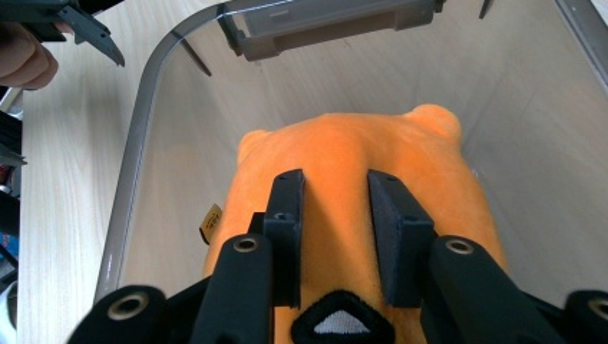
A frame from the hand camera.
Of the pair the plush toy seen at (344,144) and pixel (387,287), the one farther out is the plush toy seen at (344,144).
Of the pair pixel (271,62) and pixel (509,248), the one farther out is pixel (271,62).
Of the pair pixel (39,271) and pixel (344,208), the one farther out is pixel (39,271).
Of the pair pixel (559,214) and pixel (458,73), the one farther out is pixel (458,73).
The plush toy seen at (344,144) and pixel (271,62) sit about 209 mm from each other.
